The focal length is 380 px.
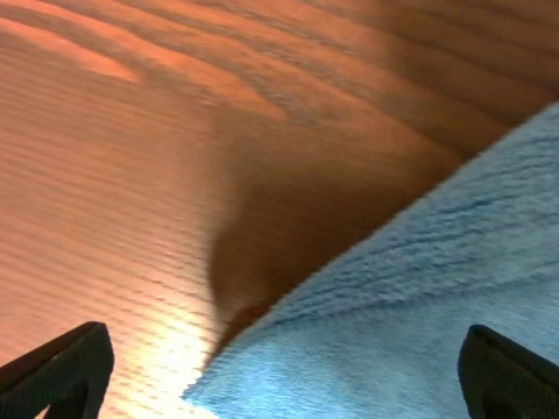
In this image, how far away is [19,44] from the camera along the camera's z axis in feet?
0.50

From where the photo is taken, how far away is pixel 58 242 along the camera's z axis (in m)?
0.15

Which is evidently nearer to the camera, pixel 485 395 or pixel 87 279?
pixel 485 395

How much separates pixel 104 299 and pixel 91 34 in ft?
0.34

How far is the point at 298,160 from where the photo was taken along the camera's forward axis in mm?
142

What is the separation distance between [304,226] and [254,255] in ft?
0.07

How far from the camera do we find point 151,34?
14.8 cm

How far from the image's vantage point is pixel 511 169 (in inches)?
5.33

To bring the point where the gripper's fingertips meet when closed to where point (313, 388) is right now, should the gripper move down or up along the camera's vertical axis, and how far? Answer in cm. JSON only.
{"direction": "down", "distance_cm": 3.2}

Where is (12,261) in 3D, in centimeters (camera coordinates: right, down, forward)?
(-10.6, 2.1, 14.9)

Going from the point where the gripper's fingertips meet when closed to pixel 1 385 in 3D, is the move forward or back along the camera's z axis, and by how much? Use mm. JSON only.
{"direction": "back", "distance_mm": 33}

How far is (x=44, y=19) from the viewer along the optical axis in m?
0.15

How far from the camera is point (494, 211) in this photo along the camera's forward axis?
13.6 cm

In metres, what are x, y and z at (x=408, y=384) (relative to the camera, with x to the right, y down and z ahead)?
(0.047, 0.063, 0.136)

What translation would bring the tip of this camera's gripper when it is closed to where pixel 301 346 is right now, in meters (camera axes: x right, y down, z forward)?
(0.008, 0.017, 0.044)

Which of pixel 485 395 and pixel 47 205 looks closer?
pixel 485 395

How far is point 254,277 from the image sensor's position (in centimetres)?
14.1

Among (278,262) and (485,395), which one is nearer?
(485,395)

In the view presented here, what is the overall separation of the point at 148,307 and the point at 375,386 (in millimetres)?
89

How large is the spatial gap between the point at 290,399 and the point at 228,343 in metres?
0.03

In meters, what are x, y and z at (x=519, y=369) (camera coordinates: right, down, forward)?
(0.046, 0.031, 0.071)

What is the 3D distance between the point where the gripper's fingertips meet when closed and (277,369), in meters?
0.05

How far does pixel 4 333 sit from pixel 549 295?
206 millimetres

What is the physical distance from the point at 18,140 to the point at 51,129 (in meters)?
0.01

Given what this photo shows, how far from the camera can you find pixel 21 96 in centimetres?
15.2
